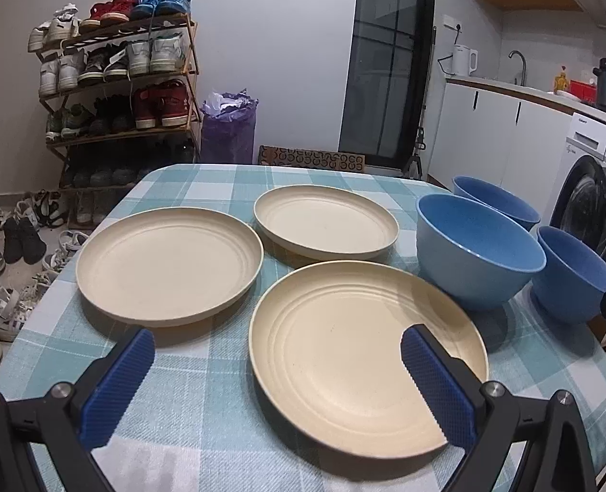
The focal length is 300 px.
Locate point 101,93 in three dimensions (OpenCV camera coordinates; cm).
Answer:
(-83.1, -64.5, 89.9)

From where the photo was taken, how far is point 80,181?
3.044 ft

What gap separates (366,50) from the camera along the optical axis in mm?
1610

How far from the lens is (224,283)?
0.916 feet

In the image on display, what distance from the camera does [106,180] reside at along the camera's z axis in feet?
3.113

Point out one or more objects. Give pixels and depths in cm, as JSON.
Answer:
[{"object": "shoe rack", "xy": [118, 99], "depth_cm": 88.6}, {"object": "table", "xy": [194, 439], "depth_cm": 14.8}]

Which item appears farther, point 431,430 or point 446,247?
point 446,247

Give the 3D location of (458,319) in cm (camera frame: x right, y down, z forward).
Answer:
(14.6, 6.8, 24.1)

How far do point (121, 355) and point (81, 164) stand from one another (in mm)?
1343

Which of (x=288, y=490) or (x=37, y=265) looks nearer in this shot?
(x=288, y=490)

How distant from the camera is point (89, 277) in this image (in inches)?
9.16

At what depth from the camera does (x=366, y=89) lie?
1.766 metres

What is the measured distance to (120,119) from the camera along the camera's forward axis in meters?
0.861

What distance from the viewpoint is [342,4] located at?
938mm

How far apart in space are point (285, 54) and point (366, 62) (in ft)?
2.946

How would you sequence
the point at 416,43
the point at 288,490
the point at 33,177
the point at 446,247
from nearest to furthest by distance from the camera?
the point at 288,490
the point at 446,247
the point at 33,177
the point at 416,43

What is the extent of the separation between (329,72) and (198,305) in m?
1.198

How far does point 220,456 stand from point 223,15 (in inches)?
52.72
